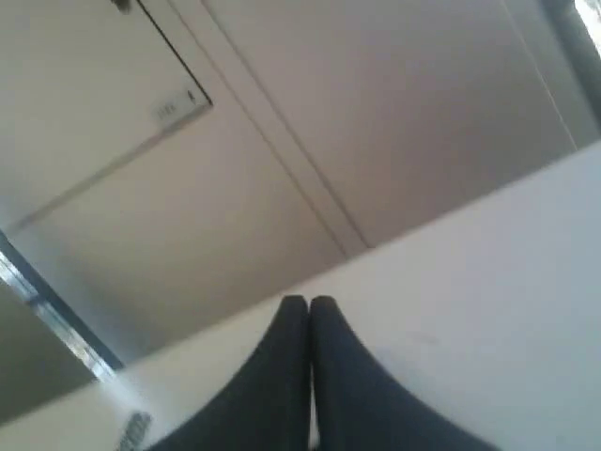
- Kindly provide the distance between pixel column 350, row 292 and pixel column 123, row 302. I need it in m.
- 0.594 metres
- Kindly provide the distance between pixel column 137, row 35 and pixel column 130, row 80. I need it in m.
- 0.089 metres
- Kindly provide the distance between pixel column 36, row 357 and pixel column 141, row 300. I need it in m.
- 0.259 metres
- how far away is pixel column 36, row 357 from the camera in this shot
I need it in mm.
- 1025 millimetres
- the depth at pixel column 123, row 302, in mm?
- 1038 millimetres
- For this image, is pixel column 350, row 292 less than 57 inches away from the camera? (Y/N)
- Y
